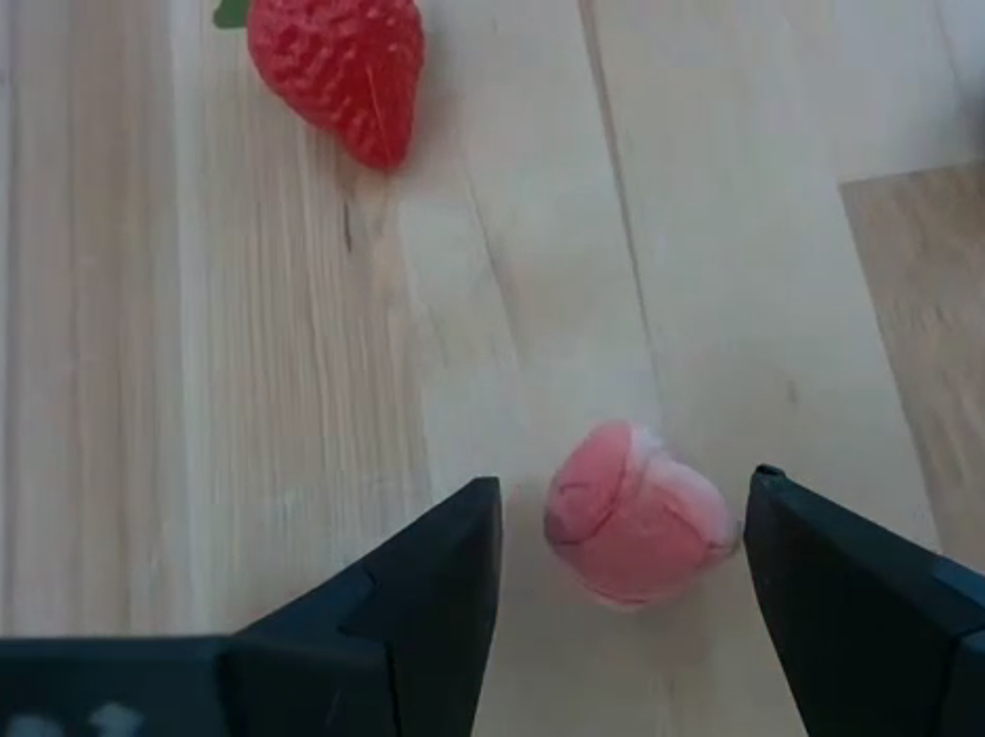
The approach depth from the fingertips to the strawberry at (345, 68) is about 3.3 centimetres.
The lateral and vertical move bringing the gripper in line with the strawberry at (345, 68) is 4.7 centimetres left and 6.7 centimetres up.
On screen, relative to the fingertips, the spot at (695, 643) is lower.
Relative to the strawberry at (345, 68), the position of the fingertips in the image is lower.
